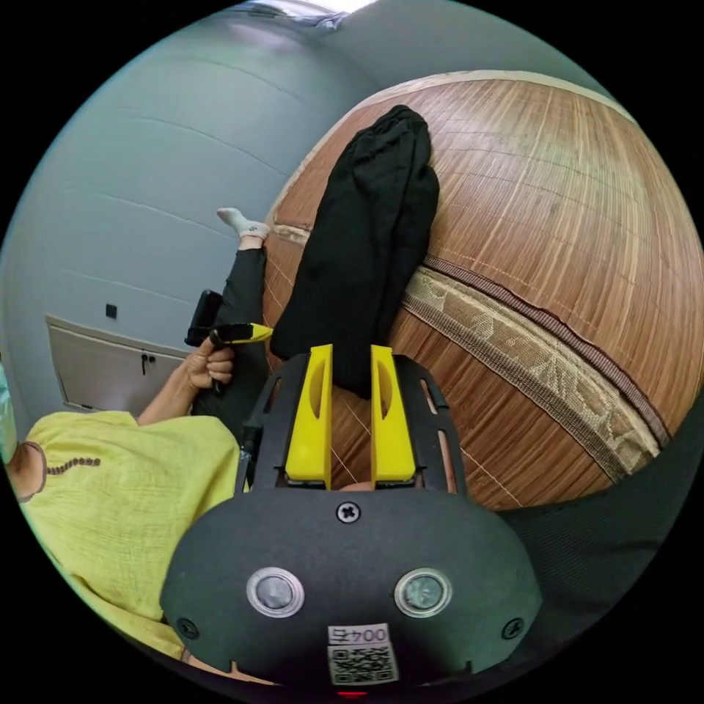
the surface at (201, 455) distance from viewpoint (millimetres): 229
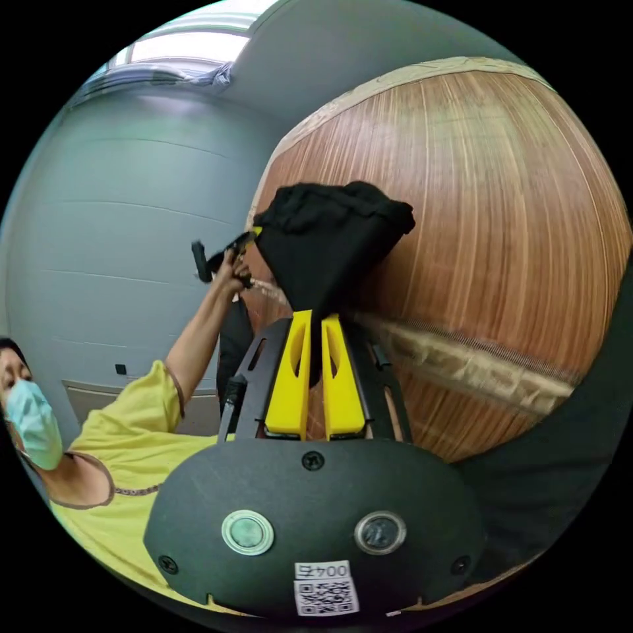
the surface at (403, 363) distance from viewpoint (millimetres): 224
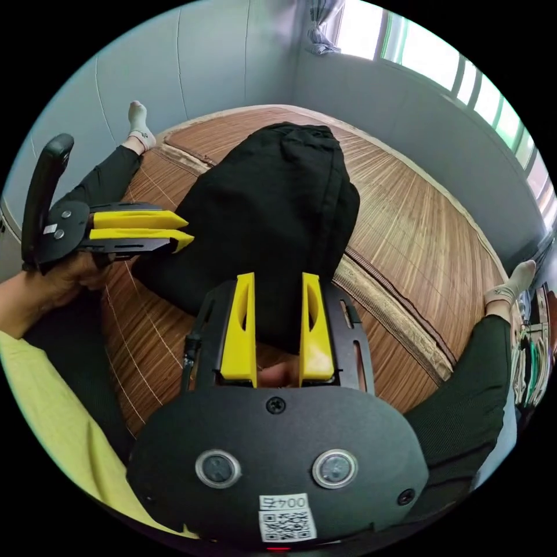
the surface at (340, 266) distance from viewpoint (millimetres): 215
